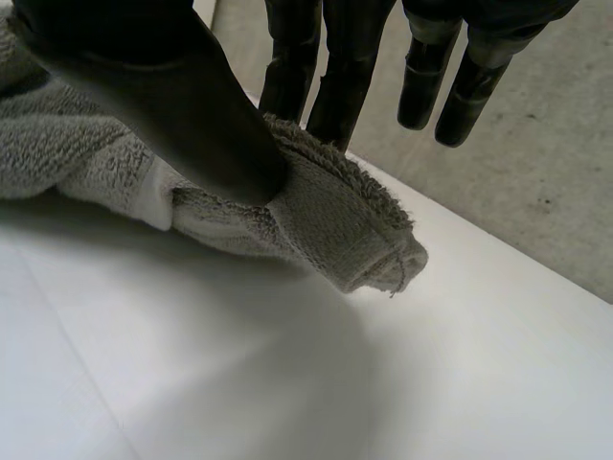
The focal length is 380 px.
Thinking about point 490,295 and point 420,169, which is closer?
point 490,295

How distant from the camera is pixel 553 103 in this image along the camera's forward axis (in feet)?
1.613

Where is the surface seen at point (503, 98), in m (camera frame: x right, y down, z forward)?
(0.282, -0.182, 0.528)

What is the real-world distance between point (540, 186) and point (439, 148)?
0.504ft

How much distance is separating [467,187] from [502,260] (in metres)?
0.134

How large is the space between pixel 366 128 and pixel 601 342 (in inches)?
17.85

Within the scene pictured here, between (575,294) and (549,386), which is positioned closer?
(549,386)

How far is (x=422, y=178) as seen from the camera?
61.9cm

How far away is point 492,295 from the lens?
404mm

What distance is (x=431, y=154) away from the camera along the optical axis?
60.4 centimetres

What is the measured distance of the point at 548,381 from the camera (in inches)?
12.42

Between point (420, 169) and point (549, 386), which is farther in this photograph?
point (420, 169)

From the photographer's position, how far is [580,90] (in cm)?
47.2

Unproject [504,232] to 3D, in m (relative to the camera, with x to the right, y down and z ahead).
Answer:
(0.295, 0.008, 0.551)

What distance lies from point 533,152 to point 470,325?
1.002 feet

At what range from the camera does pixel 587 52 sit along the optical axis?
0.462m

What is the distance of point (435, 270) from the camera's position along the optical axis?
0.406m
